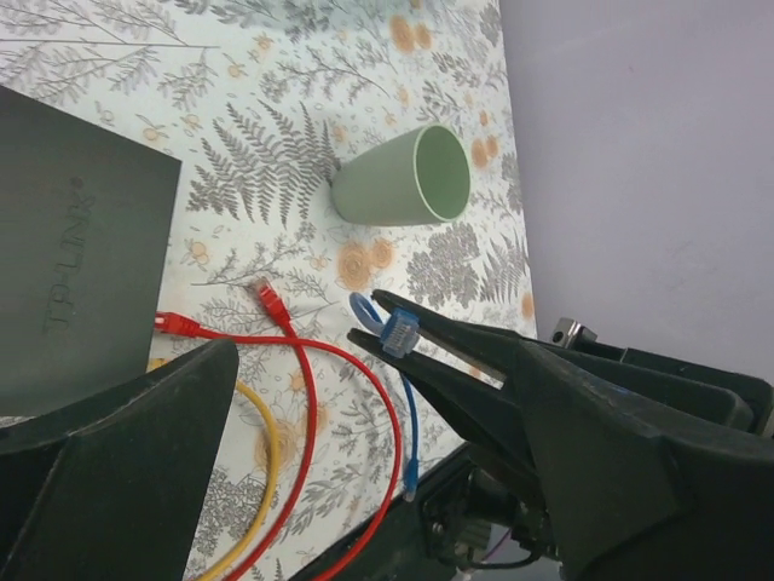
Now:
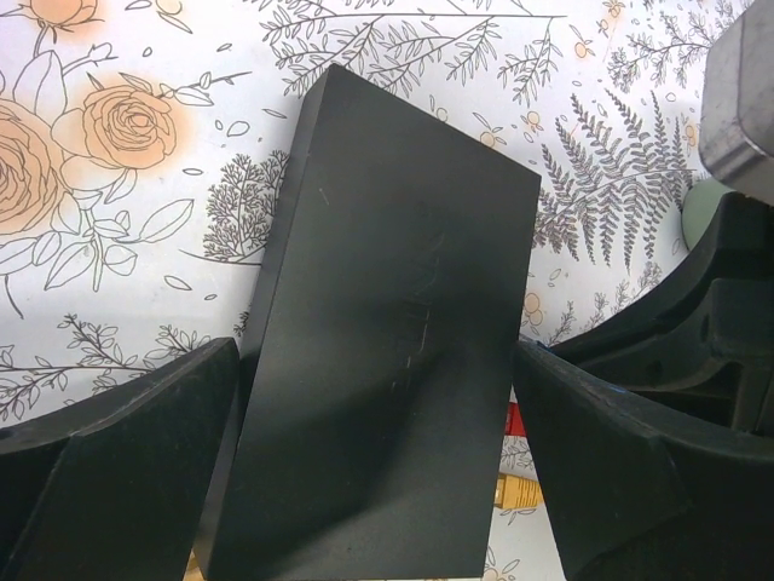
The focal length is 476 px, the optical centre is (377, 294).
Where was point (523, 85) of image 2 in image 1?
[181, 95]
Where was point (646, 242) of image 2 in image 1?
[300, 208]
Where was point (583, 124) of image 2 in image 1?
[238, 124]
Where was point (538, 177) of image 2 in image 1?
[180, 163]
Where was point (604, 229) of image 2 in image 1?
[261, 198]
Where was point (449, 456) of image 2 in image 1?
[106, 341]
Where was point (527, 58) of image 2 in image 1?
[185, 76]
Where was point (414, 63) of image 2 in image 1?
[79, 77]
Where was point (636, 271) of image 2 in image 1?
[292, 228]
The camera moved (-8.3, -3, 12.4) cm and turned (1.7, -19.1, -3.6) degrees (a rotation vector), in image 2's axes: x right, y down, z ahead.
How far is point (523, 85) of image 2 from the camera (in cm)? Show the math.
Same point in image 1: (181, 95)
Lens distortion: small
Corrected for the turn = (181, 95) rotated by (-1.7, 19.1, 3.6) degrees = (362, 118)
Disparity in x = 362 - 523 = -161 px
Pixels from centre = 362 - 377 = -15 px
Depth = (focal length × move right - pixels from centre × move ahead) / disparity = (476 × (-8.3) - (-15) × 12.4) / (-161) = (-3950.8 - (-186)) / (-161) = -3764.8 / (-161) = 23.4 cm
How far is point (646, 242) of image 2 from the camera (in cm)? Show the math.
Same point in image 1: (300, 208)
Lens distortion: small
Corrected for the turn = (300, 208) rotated by (-1.7, 19.1, 3.6) degrees = (465, 223)
Disparity in x = 465 - 646 = -181 px
Pixels from centre = 465 - 377 = 88 px
Depth = (focal length × move right - pixels from centre × move ahead) / disparity = (476 × (-8.3) - 88 × 12.4) / (-181) = (-3950.8 - 1091.2) / (-181) = -5042 / (-181) = 27.9 cm
